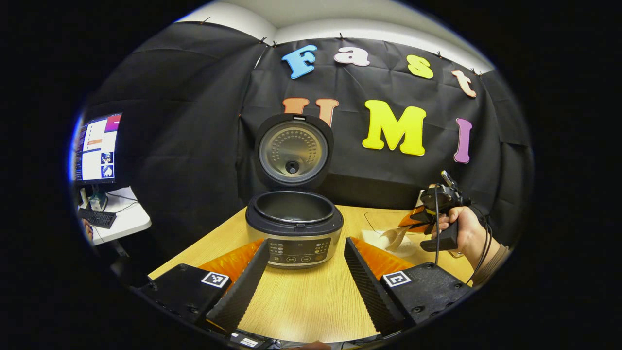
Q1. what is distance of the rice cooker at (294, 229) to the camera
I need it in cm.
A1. approximately 25.0 cm

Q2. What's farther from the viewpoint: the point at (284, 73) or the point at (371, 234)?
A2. the point at (284, 73)

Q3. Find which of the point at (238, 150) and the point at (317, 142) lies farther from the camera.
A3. the point at (238, 150)

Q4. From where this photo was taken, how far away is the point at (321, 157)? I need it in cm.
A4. approximately 43.3 cm

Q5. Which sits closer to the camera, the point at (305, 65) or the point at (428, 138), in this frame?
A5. the point at (428, 138)

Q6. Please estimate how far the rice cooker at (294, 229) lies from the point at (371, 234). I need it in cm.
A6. approximately 28.8 cm

